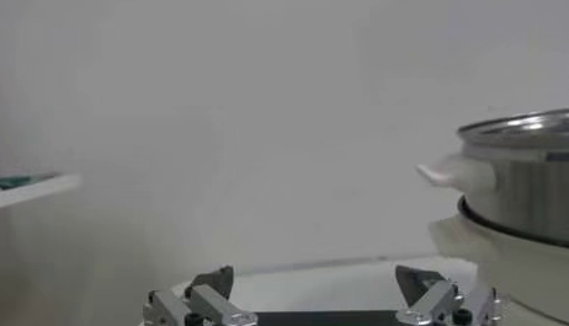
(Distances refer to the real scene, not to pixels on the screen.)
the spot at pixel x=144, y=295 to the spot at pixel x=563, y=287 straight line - 66.5cm
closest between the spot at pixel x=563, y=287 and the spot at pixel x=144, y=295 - the spot at pixel x=563, y=287
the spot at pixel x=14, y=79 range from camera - 72.3cm
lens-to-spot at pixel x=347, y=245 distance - 67.0cm
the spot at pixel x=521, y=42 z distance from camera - 59.9cm
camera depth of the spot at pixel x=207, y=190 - 69.3cm
